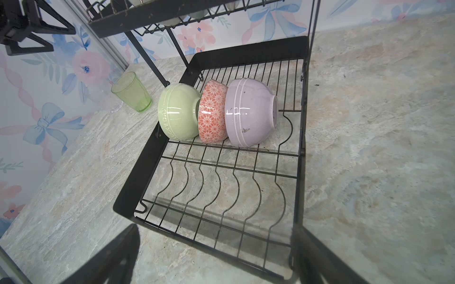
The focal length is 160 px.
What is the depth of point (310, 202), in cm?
24.2
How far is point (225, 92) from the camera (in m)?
0.27
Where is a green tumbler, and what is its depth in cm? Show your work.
Position in the image: (128, 88)
Edges: (124, 102), (142, 84)
Size in the image = √((142 − 124)² + (102 − 84)²) = 25 px
True size ≈ 6.9 cm
Depth = focal length × true size ÷ size in the image = 160 × 6.9 ÷ 25 = 44.2 cm
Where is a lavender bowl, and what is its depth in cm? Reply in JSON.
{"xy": [250, 107], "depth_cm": 23.2}
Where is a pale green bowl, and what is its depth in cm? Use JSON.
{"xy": [180, 98], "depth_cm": 29.1}
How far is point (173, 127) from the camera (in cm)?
29.8
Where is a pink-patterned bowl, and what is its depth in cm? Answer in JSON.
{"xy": [211, 113], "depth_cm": 25.9}
